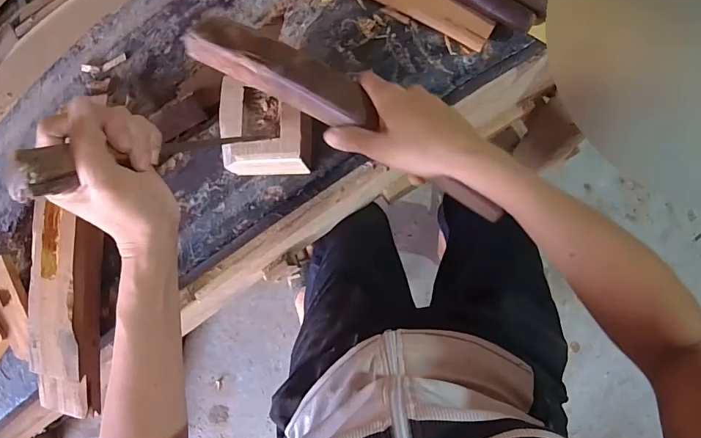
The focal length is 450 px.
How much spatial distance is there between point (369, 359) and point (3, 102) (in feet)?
3.249

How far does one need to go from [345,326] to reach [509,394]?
224 mm

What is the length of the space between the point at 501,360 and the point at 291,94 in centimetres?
30.9

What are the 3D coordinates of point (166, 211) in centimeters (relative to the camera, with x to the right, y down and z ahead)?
(-12.3, -0.7, 28.7)

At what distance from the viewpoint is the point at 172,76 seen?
533 mm

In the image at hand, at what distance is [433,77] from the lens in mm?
488

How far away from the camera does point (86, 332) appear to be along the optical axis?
450mm

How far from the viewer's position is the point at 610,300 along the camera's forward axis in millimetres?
279

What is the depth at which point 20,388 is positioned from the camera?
49.0cm

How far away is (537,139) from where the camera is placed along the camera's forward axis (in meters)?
0.919

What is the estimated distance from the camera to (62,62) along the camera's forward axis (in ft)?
1.760

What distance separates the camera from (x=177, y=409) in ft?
1.006

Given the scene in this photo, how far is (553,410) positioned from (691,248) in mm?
1144

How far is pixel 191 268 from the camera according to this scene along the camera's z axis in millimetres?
500

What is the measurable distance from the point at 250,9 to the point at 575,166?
3.033 ft

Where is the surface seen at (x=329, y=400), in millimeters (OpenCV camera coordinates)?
(-17, 165, 391)

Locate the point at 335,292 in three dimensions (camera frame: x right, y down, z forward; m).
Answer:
(-0.020, 0.096, 0.594)
